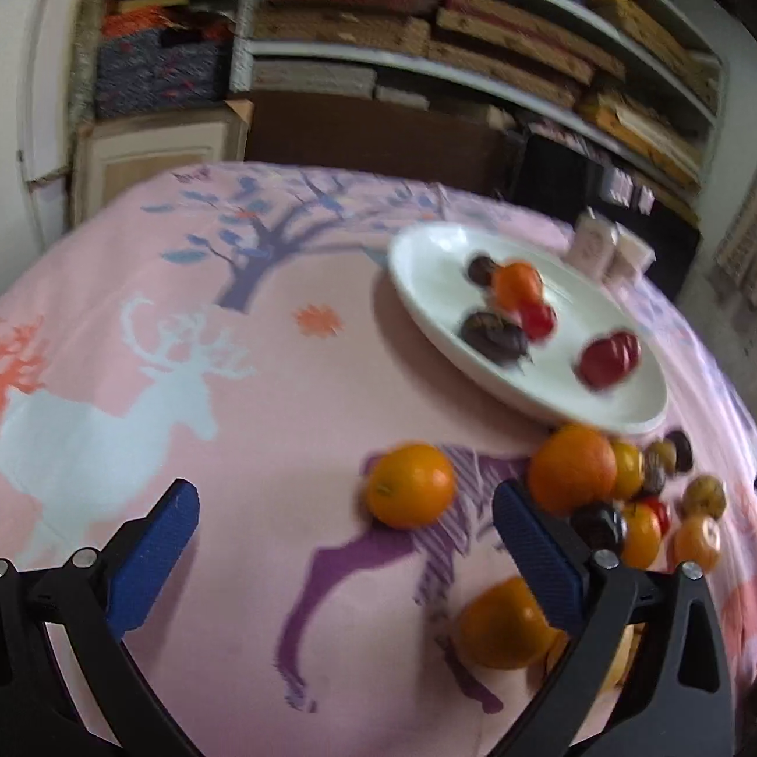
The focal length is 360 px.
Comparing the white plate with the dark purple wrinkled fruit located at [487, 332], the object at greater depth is the white plate.
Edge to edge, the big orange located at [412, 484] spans 1.4 inches.
